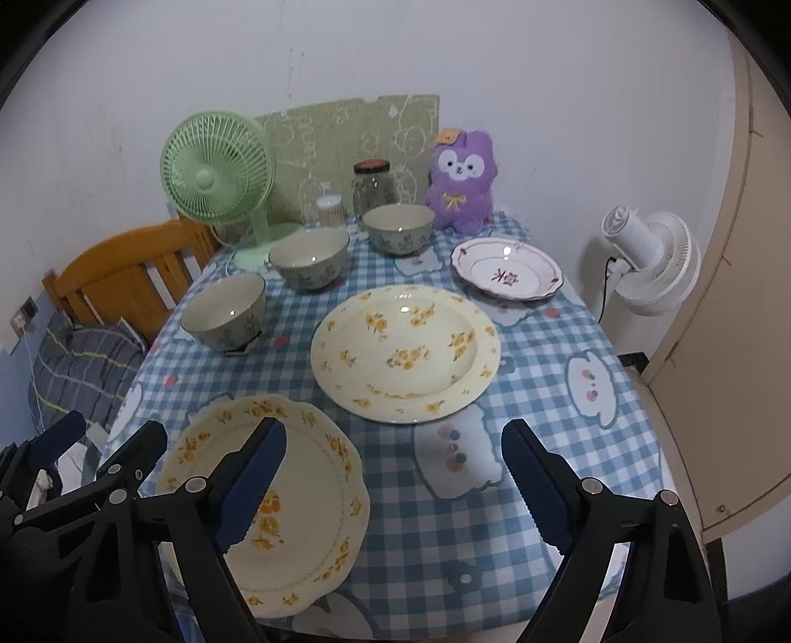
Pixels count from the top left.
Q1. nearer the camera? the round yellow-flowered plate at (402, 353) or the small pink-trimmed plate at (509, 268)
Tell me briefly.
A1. I'd say the round yellow-flowered plate.

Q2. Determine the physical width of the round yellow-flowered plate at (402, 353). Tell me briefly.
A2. I'd estimate 20.1 centimeters.

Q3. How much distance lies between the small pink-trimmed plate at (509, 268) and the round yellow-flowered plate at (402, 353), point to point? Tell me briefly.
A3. They're about 25.0 centimeters apart.

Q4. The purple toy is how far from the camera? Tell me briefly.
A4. Somewhere near 50.4 centimeters.

